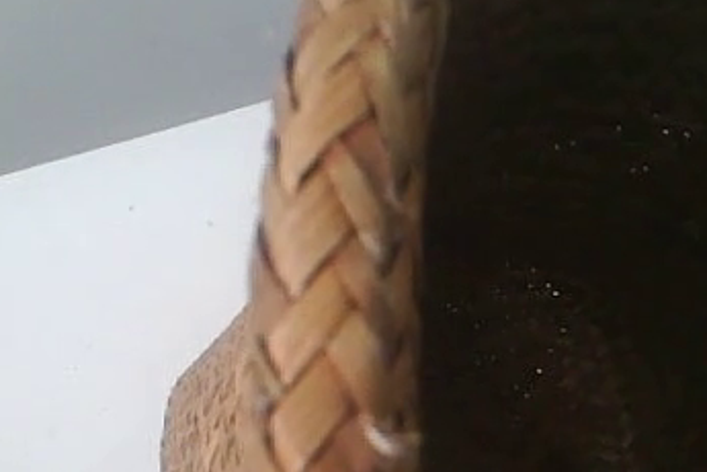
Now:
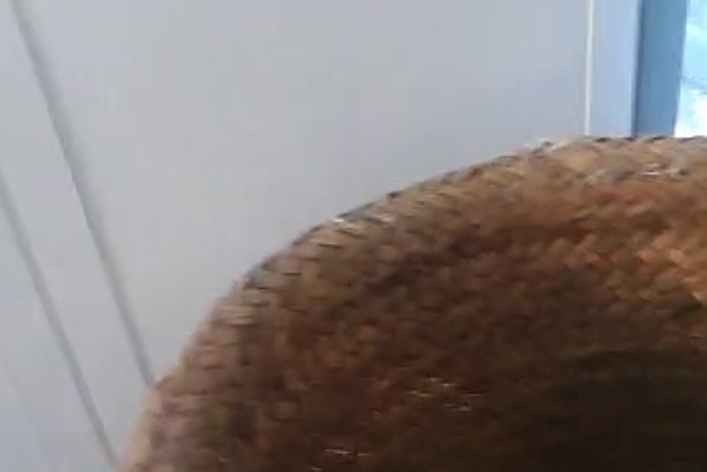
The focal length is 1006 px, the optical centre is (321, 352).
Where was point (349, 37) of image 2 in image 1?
out of view
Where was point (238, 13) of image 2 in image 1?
out of view
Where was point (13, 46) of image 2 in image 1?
out of view
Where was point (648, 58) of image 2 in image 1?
out of view
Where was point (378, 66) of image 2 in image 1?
out of view
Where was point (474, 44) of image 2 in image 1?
out of view
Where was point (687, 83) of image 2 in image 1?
out of view
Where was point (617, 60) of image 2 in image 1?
out of view
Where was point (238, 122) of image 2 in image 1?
out of view
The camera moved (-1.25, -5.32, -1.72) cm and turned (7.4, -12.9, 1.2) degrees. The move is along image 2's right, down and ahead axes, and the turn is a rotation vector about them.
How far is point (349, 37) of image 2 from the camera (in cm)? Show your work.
In image 1: out of view, so can't triangulate
Depth by eye ≈ 69.9 cm
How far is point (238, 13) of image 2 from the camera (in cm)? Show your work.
In image 1: out of view, so can't triangulate
Depth by eye ≈ 65.0 cm
